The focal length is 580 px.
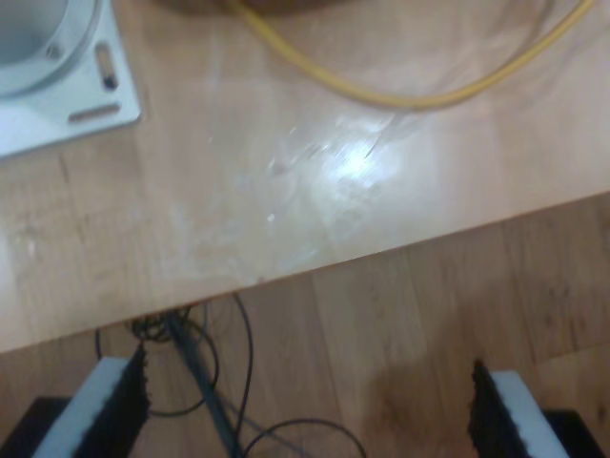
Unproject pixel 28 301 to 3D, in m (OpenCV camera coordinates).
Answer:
(-0.169, 0.044, 0.349)

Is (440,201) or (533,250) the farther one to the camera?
(533,250)

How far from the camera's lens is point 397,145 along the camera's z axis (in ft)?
1.216

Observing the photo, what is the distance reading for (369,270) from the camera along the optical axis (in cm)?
111.8

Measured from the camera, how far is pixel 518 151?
375 millimetres

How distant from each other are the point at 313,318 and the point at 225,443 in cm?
28.7

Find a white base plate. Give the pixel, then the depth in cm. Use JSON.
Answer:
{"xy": [57, 95], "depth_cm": 34.6}

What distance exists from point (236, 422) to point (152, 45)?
89.0cm

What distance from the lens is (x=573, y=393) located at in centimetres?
114.1

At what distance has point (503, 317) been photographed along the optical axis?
1133 millimetres

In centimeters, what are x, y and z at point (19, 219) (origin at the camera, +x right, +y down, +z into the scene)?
(-17.4, -0.4, 34.9)

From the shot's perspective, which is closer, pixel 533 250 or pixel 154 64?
pixel 154 64

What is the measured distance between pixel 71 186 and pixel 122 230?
0.131ft

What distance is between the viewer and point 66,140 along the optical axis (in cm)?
35.0

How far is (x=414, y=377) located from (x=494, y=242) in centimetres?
30.3

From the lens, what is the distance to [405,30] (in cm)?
36.9

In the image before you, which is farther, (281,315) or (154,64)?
(281,315)

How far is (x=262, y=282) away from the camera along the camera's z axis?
36.1 centimetres
